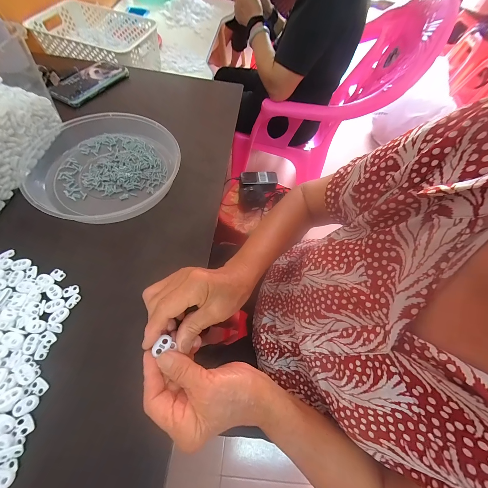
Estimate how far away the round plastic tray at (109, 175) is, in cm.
38.1
